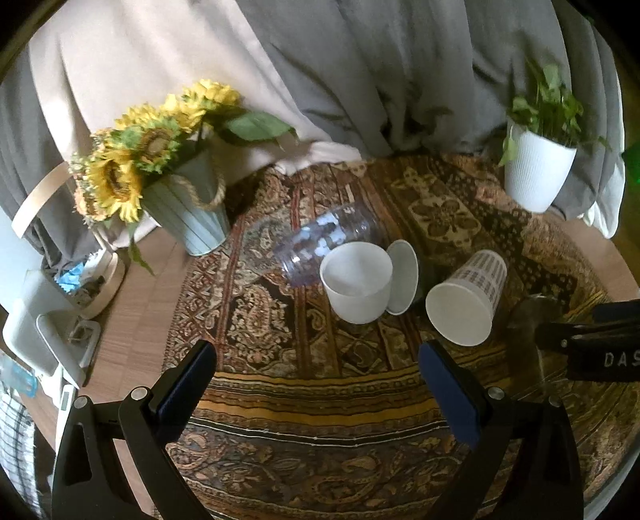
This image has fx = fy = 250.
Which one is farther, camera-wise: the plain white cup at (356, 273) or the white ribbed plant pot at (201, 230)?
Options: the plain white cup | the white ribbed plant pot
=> the white ribbed plant pot
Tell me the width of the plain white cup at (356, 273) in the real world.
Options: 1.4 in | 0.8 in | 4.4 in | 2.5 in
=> 2.5 in
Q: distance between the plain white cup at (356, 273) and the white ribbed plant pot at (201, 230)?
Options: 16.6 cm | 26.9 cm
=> 26.9 cm
